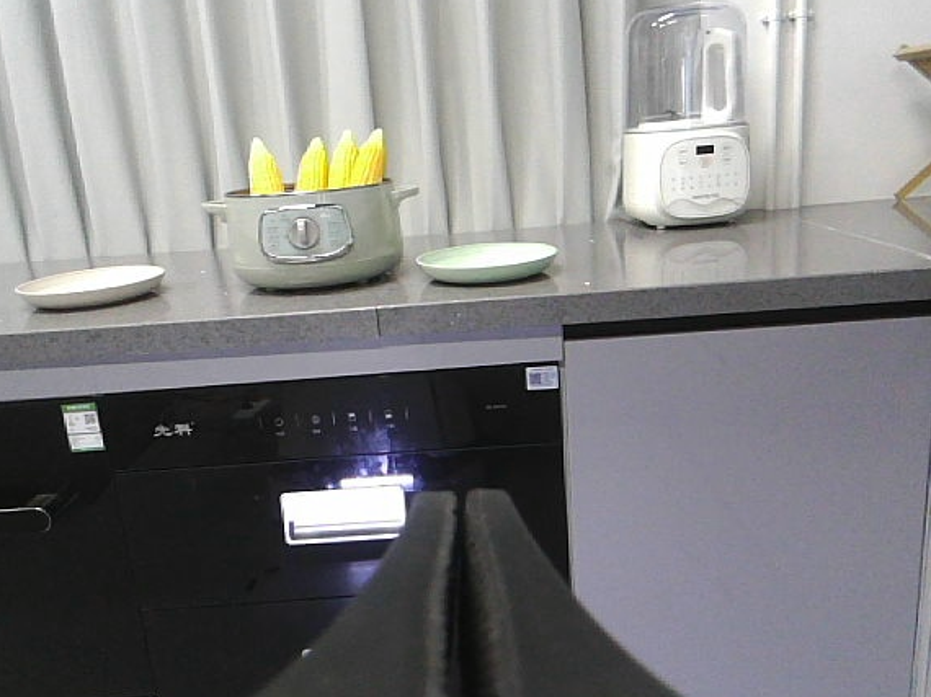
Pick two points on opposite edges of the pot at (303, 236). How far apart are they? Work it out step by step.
Actual size ≈ 25.0 cm
Opposite edges: (228, 242), (399, 230)
Apparent size = √((399 − 228)² + (242 − 230)²) = 171 px
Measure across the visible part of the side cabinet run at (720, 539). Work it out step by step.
Actual size ≈ 45.4 cm
Opposite edges: (572, 539), (922, 539)
Apparent size = 922 − 572 = 350 px
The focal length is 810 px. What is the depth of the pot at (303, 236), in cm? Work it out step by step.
Distance = focal length × actual size ÷ apparent size = 810 × 25.0 ÷ 171 = 118.4 cm
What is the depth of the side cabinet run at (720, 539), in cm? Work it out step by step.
Distance = focal length × actual size ÷ apparent size = 810 × 45.4 ÷ 350 = 105.1 cm
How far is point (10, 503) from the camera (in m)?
1.077
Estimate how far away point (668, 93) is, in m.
1.434
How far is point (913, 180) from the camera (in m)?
1.529
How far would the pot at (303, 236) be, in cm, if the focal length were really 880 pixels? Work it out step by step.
Distance = focal length × actual size ÷ apparent size = 880 × 25.0 ÷ 171 = 128.7 cm
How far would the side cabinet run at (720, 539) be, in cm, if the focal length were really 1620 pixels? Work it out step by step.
Distance = focal length × actual size ÷ apparent size = 1620 × 45.4 ÷ 350 = 210.1 cm
